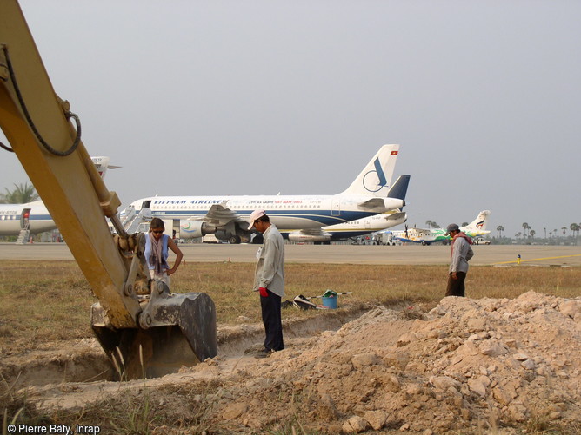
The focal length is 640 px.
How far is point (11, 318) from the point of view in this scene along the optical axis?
854 cm

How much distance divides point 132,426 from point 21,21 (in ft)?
7.78

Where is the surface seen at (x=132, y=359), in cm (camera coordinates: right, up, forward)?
(-150, -136, 611)

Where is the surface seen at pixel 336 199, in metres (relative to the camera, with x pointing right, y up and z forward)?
(3.10, 1.24, 43.56)

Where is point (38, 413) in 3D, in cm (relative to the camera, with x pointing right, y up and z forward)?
(-138, -108, 351)

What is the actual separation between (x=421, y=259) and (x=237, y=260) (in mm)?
7786

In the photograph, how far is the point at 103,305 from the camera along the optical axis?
201 inches

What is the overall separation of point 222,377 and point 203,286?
7.77m

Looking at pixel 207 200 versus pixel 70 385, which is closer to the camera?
pixel 70 385

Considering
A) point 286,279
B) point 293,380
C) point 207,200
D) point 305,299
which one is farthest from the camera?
point 207,200

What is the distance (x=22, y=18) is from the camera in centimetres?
371

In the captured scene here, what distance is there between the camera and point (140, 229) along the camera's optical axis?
41.5m

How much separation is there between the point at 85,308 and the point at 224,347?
3125mm

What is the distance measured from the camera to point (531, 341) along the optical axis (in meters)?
5.61

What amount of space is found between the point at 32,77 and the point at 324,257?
22.9 meters

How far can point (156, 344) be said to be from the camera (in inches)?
241

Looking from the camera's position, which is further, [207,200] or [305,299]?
[207,200]

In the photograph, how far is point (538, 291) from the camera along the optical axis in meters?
12.5

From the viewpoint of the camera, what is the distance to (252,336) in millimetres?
8195

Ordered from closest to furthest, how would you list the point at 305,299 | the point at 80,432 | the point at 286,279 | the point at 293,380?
1. the point at 80,432
2. the point at 293,380
3. the point at 305,299
4. the point at 286,279

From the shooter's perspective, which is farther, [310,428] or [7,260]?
[7,260]

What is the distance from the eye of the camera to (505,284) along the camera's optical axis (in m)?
14.1

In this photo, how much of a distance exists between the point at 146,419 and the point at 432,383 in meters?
1.96
